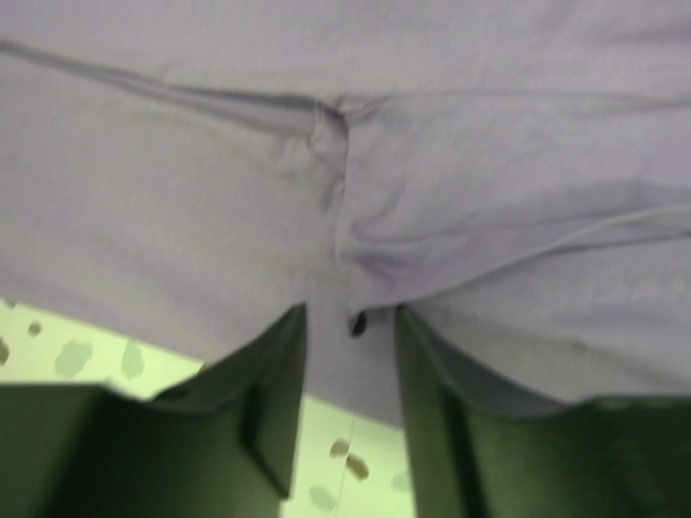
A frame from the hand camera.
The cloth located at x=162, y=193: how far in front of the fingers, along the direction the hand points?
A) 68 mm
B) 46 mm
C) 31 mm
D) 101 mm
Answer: A) 68 mm
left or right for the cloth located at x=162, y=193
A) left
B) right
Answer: A) left
